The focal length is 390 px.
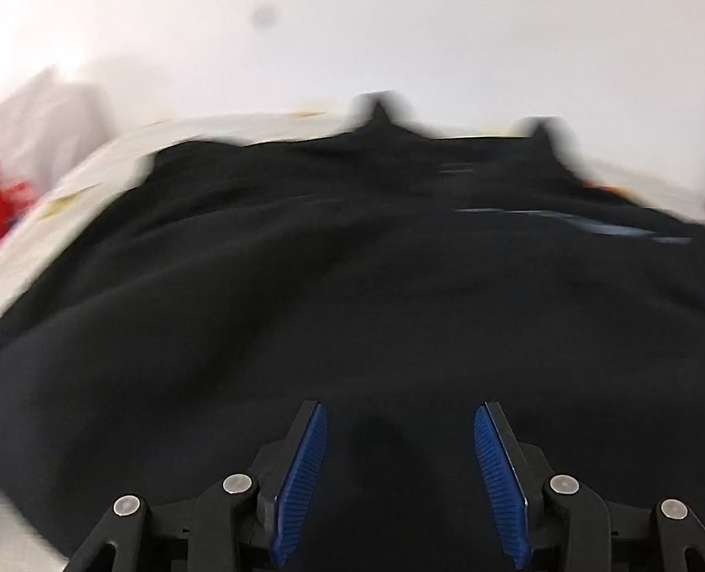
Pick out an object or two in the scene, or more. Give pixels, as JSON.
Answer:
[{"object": "folded black fabric garment", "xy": [368, 325]}]

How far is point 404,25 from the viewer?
0.38m

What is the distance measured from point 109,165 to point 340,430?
51.8cm

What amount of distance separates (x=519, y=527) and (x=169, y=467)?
4.65 inches

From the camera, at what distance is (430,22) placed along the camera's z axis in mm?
368

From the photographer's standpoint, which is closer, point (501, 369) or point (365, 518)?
point (365, 518)

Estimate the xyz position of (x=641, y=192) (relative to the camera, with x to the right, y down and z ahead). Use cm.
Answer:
(36.1, -12.8, 38.2)

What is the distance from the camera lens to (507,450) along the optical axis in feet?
0.27

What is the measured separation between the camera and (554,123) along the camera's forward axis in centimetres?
40.7

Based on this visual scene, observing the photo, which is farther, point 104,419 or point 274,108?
point 274,108

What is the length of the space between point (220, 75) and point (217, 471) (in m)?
0.51

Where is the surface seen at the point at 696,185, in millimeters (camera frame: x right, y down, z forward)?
(491, -161, 384)

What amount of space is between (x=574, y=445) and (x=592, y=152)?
438mm

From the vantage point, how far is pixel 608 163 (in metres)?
0.42

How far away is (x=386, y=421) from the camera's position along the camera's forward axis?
0.439 ft

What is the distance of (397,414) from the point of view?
0.14 metres

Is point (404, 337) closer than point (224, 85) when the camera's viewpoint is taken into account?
Yes

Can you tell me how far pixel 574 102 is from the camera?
38.2 centimetres
